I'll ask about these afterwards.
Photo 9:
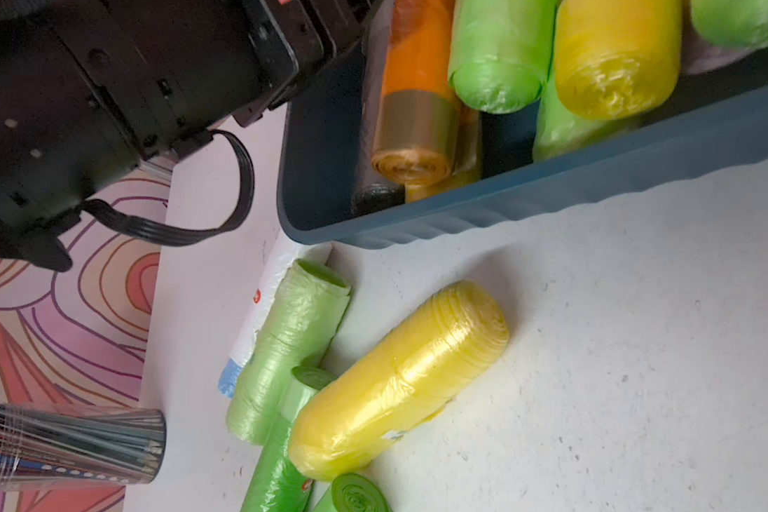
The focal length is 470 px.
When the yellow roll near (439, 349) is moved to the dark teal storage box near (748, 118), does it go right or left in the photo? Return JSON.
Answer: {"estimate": "right"}
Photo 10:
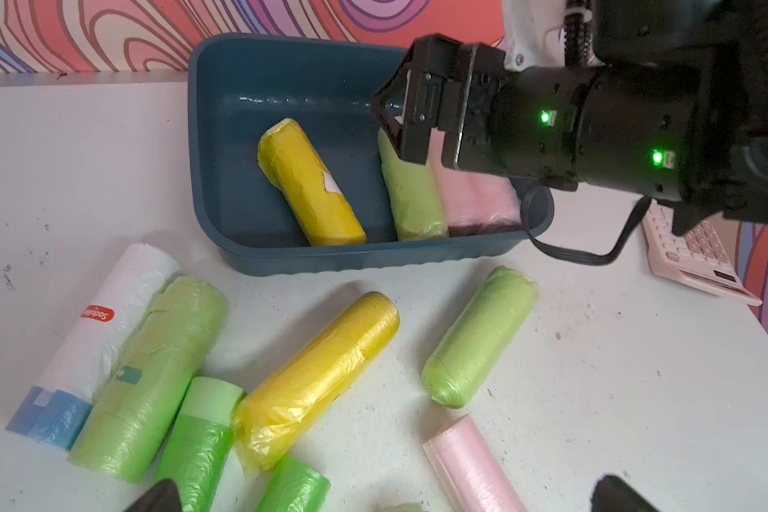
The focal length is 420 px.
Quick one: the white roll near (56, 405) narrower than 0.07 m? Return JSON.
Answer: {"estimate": true}
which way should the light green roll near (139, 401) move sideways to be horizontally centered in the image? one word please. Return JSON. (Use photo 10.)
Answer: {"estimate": "right"}
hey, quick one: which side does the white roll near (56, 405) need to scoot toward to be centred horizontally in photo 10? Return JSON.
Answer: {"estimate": "right"}
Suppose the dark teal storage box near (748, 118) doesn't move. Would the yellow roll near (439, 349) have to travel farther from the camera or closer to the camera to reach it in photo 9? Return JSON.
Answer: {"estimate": "closer"}
